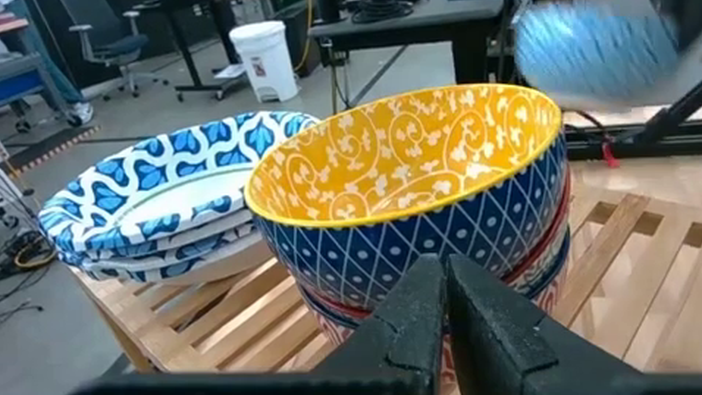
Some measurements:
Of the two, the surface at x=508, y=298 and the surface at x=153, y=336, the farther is the surface at x=153, y=336.
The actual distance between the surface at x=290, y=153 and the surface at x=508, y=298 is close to fifteen centimetres.
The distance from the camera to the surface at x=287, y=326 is twenty-seven centimetres.
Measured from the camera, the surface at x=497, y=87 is twenty-one centimetres away.
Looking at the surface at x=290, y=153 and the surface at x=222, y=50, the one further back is the surface at x=222, y=50.
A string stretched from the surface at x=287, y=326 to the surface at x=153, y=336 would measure eight centimetres.
